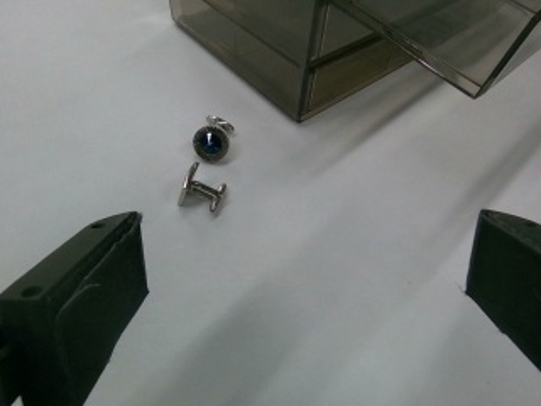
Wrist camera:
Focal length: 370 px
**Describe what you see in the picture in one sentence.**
Two dark gripper fingers reach over a white surface where two silver cufflinks, one showing a dark blue stone, lie near a smoky see-through plastic box with its drawer pulled out.

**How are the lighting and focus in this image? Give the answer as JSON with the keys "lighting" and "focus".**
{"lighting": "dim and greyish, with soft shadows on the surface", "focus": "slightly soft and grainy, but objects are recognisable"}

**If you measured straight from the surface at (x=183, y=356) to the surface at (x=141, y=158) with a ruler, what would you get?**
Approx. 4.0 in.

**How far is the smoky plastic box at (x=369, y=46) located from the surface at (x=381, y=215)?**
Approx. 3.8 in.

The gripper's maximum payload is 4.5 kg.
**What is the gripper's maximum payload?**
4.5 kg

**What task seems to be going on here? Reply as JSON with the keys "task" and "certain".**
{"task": "possibly putting the two cufflinks into the open drawer of the clear plastic box", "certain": false}

